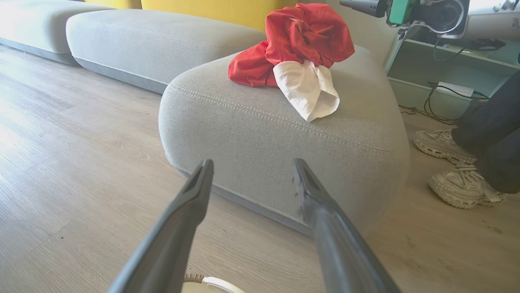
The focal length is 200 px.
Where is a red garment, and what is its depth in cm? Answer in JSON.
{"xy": [300, 37], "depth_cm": 38.1}
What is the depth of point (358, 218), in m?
0.39
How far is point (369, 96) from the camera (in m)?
0.44
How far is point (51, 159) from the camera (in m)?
0.66
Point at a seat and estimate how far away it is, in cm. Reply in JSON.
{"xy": [276, 134], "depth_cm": 38.0}
